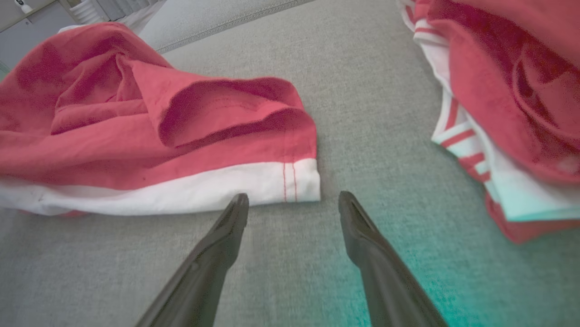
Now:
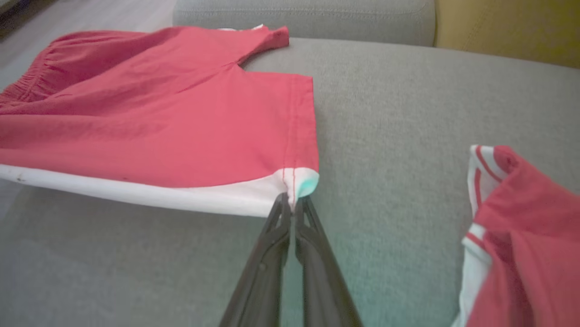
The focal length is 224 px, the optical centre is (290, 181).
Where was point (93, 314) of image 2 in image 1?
[80, 258]
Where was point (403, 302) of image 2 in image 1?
[387, 109]
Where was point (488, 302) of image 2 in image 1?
[457, 52]
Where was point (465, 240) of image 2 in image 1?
[415, 36]
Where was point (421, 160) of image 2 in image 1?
[361, 29]
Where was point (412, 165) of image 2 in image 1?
[354, 33]
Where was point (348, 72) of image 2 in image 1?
[280, 17]
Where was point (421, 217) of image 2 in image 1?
[376, 55]
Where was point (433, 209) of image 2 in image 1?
[384, 47]
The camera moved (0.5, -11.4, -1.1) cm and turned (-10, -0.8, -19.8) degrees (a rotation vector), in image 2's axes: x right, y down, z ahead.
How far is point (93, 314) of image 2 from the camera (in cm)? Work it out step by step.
Match in image 1: (80, 258)
Lens distortion: too large to triangulate
Depth by eye ≈ 14.8 cm
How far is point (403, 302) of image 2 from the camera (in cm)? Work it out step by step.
Match in image 1: (387, 109)
Lens distortion: small
Corrected for the turn = (387, 109) rotated by (10, 0.8, 19.8) degrees = (424, 105)
Shift in y = 105 - 302 = -197 px
Pixels from centre = 105 - 181 = -76 px
Depth = (focal length × move down - pixels from centre × move ahead) / shift = (224 × (-11.4) - (-76) × (-1.1)) / (-197) = (-2553.6 - 83.6) / (-197) = -2637.2 / (-197) = 13.4 cm
